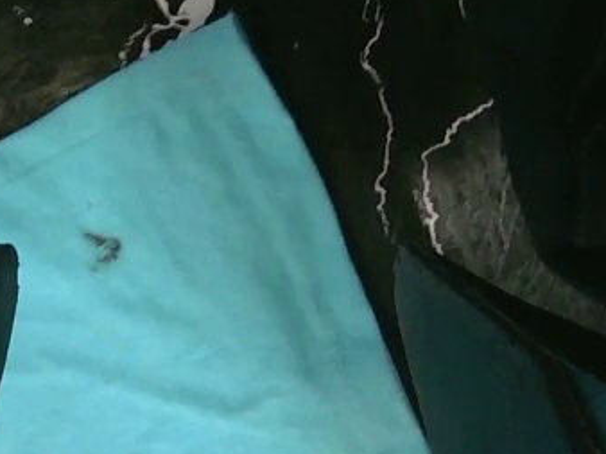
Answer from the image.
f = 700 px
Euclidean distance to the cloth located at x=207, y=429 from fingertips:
9.8cm
